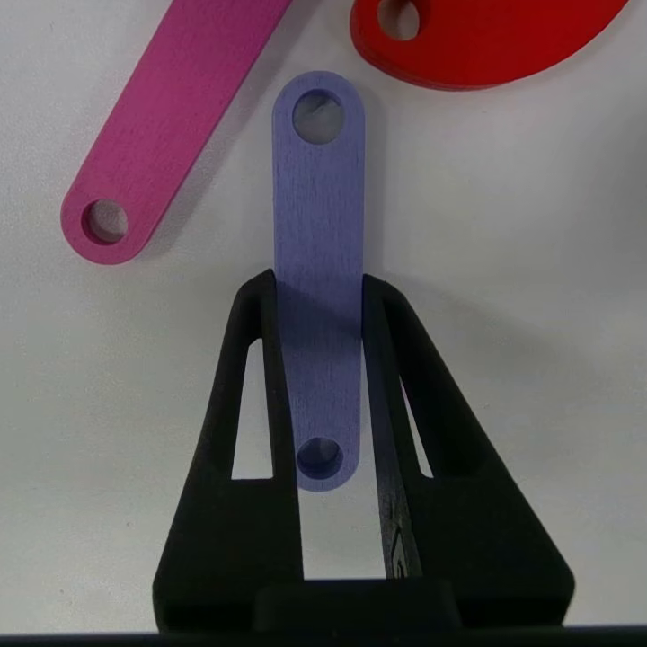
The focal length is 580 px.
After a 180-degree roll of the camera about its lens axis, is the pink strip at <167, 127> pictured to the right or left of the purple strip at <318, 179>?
right

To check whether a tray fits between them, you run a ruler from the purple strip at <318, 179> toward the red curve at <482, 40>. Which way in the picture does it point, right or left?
right

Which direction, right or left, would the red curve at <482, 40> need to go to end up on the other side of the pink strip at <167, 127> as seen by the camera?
left

